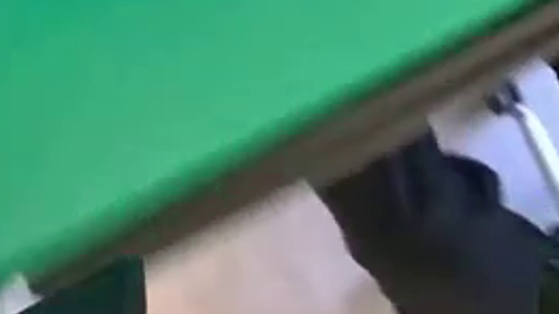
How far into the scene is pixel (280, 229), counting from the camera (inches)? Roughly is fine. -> 47
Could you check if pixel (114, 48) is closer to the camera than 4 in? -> No
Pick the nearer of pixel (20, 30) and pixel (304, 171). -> pixel (20, 30)
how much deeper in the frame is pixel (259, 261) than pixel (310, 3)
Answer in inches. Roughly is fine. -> 39
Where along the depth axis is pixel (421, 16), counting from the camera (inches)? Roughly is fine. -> 9
